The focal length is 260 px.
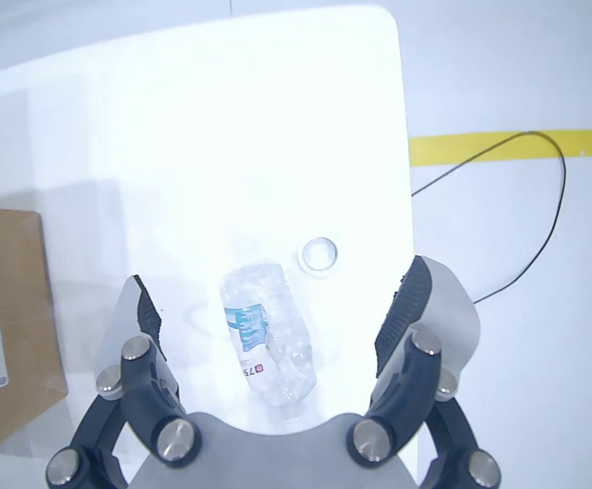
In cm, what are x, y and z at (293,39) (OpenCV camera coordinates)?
(-0.3, -22.8, 29.1)

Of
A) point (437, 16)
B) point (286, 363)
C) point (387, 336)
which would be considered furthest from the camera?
point (437, 16)

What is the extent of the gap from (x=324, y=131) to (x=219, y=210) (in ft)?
0.48

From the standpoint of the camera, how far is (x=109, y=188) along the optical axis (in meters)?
0.30

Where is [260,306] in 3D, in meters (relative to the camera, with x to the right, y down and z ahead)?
(-0.034, 0.060, 0.245)

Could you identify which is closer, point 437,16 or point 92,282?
point 92,282

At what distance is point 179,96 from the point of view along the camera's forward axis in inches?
11.51

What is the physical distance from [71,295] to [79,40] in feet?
3.20

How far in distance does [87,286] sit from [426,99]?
3.280 feet

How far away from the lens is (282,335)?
260 mm

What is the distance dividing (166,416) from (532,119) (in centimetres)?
122.8

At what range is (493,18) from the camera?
32.46 inches

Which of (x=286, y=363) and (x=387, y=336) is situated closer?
(x=387, y=336)

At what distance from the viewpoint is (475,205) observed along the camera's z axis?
2.833 ft

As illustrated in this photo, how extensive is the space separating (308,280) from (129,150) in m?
0.25

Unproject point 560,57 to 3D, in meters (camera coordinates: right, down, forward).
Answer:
(0.907, -0.640, 0.839)

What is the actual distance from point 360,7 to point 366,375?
0.42 m

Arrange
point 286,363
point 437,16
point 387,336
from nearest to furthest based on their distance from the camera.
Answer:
point 387,336, point 286,363, point 437,16

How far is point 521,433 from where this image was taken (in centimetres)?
84.0

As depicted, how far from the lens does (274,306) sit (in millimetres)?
252

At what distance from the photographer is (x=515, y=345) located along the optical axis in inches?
33.32

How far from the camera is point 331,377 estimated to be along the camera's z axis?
30.2 cm

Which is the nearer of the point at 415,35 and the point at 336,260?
the point at 336,260
